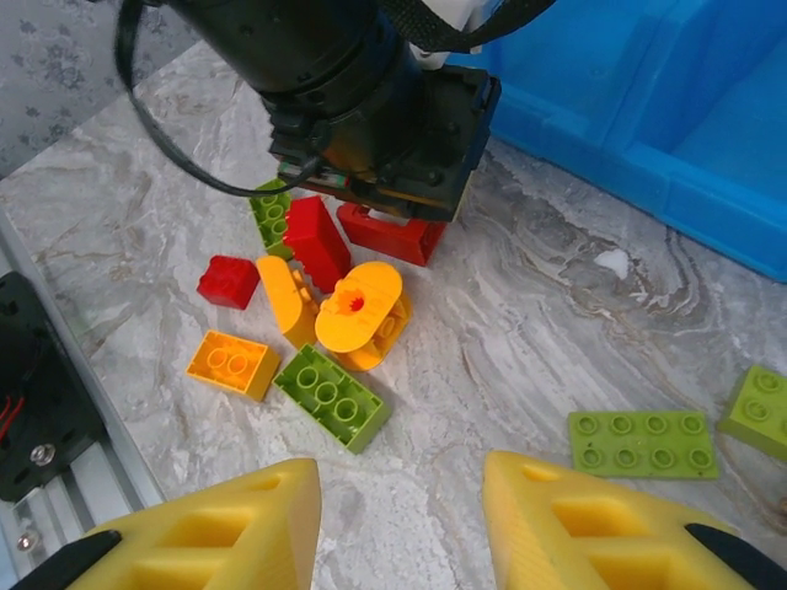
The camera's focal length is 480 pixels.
The gripper backs away from the red block at [317, 240] by moving to the right.
The sideways direction that takes the gripper away from the green brick at [330, 396] is right.
Sliding the red block at [317, 240] over to the green brick at [330, 396] would move it in the image in this vertical direction: down.
